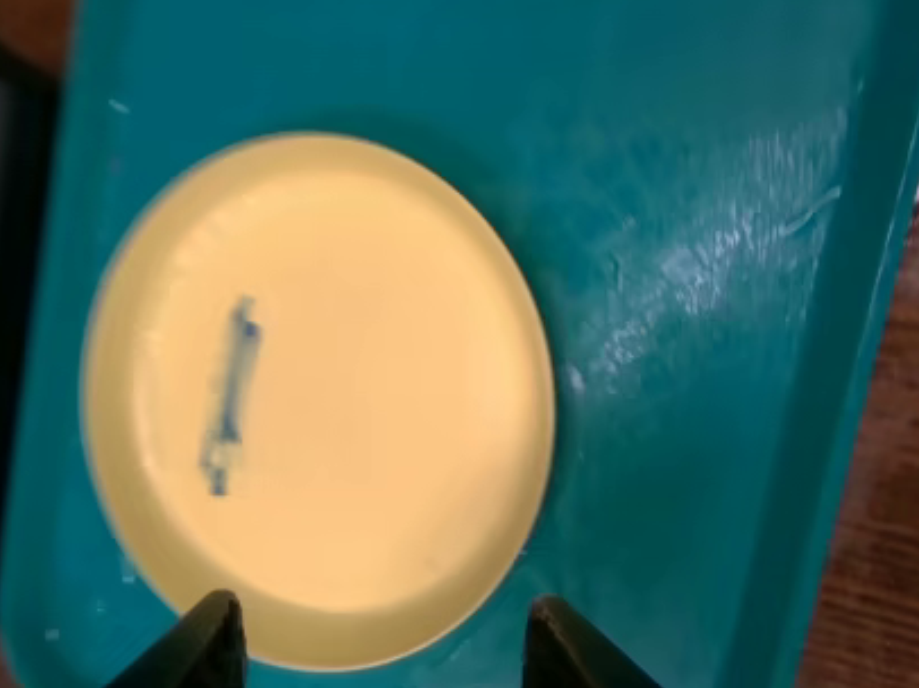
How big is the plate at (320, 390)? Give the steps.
Physical size ≈ 19.3 cm
Edge pixels: (318, 134), (318, 671)
Size in the image = 671 - 134 = 537 px
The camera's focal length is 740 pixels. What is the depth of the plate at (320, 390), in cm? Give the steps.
Distance from the camera = focal length · physical size / size in the image = 740 · 19.3 / 537 = 26.6 cm
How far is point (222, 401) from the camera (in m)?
0.29
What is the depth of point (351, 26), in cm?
26.6
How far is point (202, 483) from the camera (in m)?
0.29
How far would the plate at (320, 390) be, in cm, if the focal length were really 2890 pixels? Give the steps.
Distance from the camera = focal length · physical size / size in the image = 2890 · 19.3 / 537 = 103.9 cm
